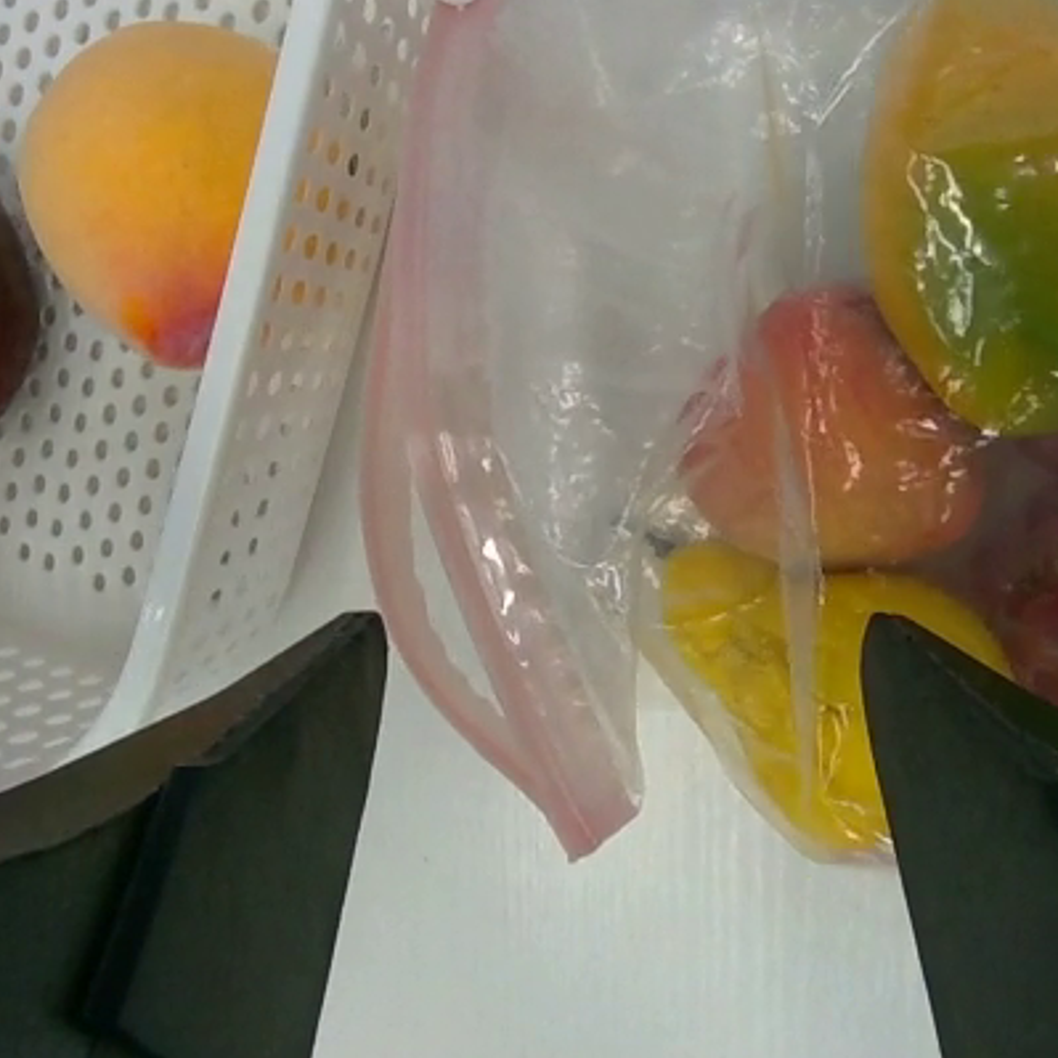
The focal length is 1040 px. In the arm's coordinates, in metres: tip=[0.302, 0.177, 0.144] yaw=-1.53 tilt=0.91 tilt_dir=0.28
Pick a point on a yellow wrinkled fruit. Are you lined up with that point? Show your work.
Yellow wrinkled fruit: pixel (722, 597)
Going straight down, the gripper lands at: (740, 592)
Error right in the picture ≈ -0.005 m
Error up in the picture ≈ -0.002 m
Picture right, in the arm's axes = (cos(yaw), sin(yaw)) = (cos(-1.53), sin(-1.53)) = (0.041, -0.999)
Picture up, in the arm's axes = (-sin(yaw), cos(yaw)) = (0.999, 0.041)
Move = error right · picture right + error up · picture up = -0.005 · (0.041, -0.999) + (-0.002) · (0.999, 0.041) = (-0.002, 0.005) m
Goal = tip + move = (0.302, 0.177) + (-0.002, 0.005) = (0.300, 0.182) m
Length of the move = √((-0.002)² + 0.005²) = 0.005 m
Lined up (within 0.02 m)? 0.005 < 0.02, so yes
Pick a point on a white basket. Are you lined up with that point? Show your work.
White basket: pixel (11, 600)
Going straight down, the gripper lands at: (740, 592)
Error right in the picture ≈ -0.252 m
Error up in the picture ≈ -0.010 m
Picture right, in the arm's axes = (cos(yaw), sin(yaw)) = (cos(-1.53), sin(-1.53)) = (0.041, -0.999)
Picture up, in the arm's axes = (-sin(yaw), cos(yaw)) = (0.999, 0.041)
Move = error right · picture right + error up · picture up = -0.252 · (0.041, -0.999) + (-0.010) · (0.999, 0.041) = (-0.020, 0.251) m
Goal = tip + move = (0.302, 0.177) + (-0.020, 0.251) = (0.282, 0.428) m
Length of the move = √((-0.020)² + 0.251²) = 0.252 m
Lined up (within 0.02 m)? 0.252 ≥ 0.02, so no
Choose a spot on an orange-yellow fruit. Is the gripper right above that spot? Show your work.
Orange-yellow fruit: pixel (147, 128)
Going straight down, the gripper lands at: (740, 592)
Error right in the picture ≈ -0.124 m
Error up in the picture ≈ 0.104 m
Picture right, in the arm's axes = (cos(yaw), sin(yaw)) = (cos(-1.53), sin(-1.53)) = (0.041, -0.999)
Picture up, in the arm's axes = (-sin(yaw), cos(yaw)) = (0.999, 0.041)
Move = error right · picture right + error up · picture up = -0.124 · (0.041, -0.999) + 0.104 · (0.999, 0.041) = (0.099, 0.128) m
Goal = tip + move = (0.302, 0.177) + (0.099, 0.128) = (0.401, 0.305) m
Length of the move = √(0.099² + 0.128²) = 0.162 m
Lined up (within 0.02 m)? 0.162 ≥ 0.02, so no
